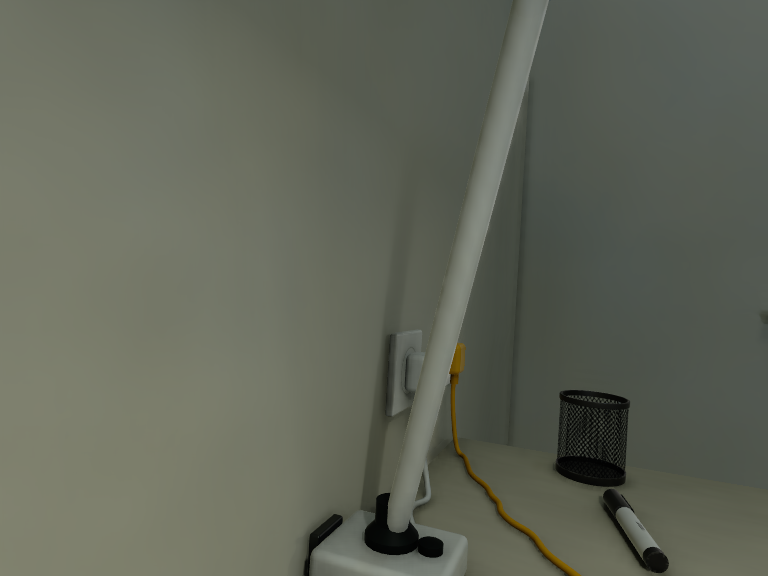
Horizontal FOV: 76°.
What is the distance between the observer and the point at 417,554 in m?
0.35

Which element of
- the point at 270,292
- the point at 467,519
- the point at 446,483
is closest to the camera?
the point at 270,292

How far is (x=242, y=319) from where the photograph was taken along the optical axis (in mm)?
286

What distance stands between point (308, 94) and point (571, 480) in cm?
52.6

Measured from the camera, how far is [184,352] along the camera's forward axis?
0.805 feet

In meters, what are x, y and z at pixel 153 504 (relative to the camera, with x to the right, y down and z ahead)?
(-0.108, 0.102, 0.232)

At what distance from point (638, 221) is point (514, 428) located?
0.67 meters

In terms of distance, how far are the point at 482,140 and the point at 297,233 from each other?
0.14m

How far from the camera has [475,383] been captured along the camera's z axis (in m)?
0.94

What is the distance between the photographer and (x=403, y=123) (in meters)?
0.51

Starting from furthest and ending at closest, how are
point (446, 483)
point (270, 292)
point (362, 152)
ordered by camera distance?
point (446, 483) > point (362, 152) > point (270, 292)

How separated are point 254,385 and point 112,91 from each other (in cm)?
17.3

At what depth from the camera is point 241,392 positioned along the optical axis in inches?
11.36

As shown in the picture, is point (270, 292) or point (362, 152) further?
point (362, 152)

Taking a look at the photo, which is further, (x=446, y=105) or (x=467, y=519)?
(x=446, y=105)

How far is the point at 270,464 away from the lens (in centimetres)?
32.0

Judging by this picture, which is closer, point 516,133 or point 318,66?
point 318,66

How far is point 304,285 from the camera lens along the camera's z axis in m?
0.35

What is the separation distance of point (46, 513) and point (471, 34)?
2.594 ft

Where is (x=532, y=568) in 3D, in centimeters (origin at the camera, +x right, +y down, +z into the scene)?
(11.8, 22.3, 39.4)

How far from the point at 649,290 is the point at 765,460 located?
0.48 metres

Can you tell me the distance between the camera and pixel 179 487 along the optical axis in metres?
0.25

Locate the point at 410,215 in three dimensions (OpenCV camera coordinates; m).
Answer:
(0.029, -0.080, 0.545)
